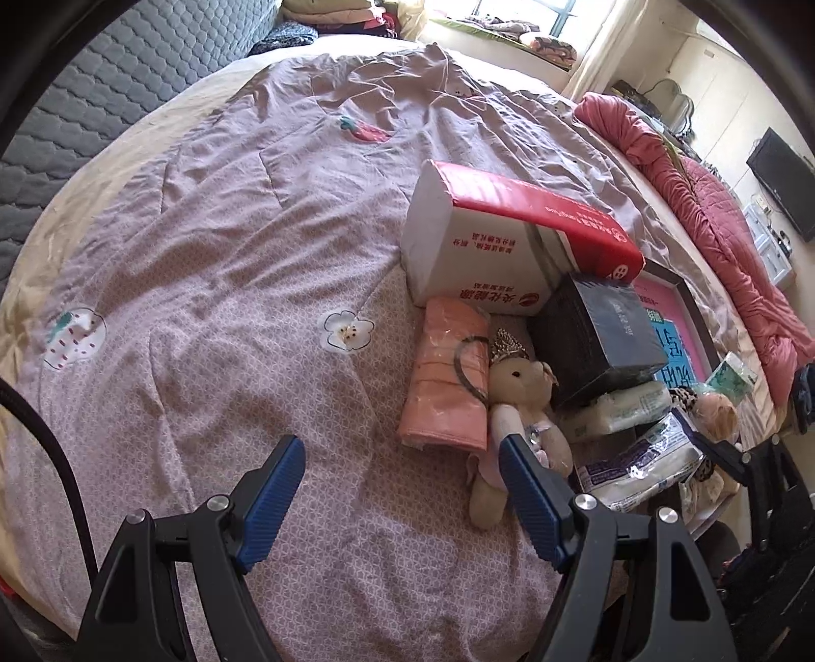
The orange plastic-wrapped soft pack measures 41mm across.
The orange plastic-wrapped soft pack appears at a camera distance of 155mm.
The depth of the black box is 162mm.
